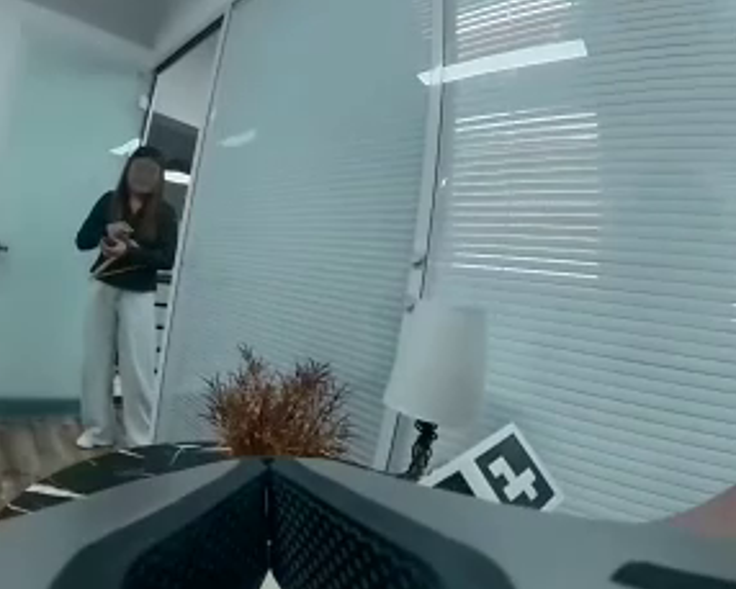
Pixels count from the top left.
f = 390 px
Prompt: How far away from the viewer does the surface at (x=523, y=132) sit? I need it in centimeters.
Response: 76.8

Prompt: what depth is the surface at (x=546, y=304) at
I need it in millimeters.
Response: 728

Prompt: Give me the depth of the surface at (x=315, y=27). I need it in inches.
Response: 45.4

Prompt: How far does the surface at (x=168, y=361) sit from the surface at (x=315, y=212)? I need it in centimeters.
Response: 95.7

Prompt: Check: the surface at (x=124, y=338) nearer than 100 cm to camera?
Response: No.

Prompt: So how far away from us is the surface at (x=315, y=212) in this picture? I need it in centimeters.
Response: 107.4

